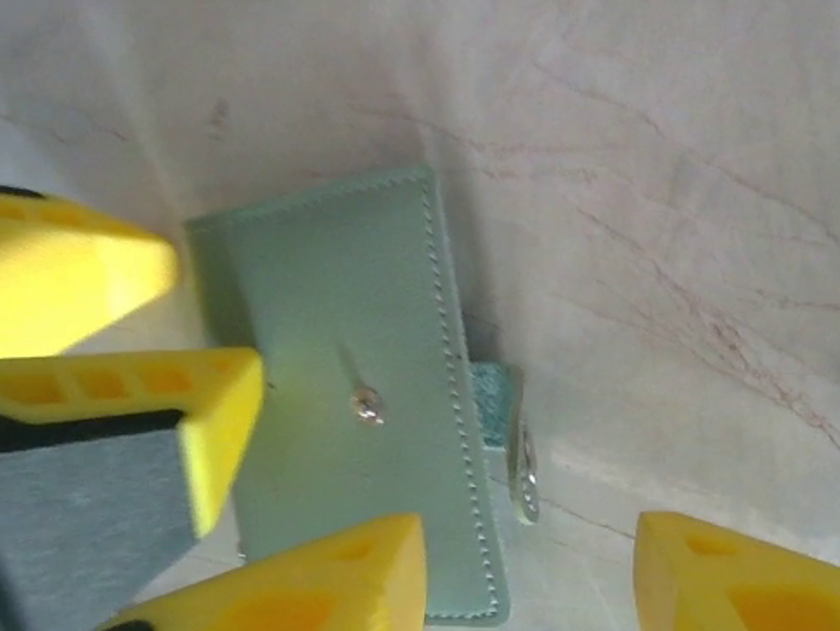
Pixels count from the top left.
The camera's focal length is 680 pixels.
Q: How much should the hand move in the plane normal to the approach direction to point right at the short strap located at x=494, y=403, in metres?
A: Left: 0.007 metres and down: 0.020 metres.
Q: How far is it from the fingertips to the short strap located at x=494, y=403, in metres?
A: Approximately 0.066 metres.
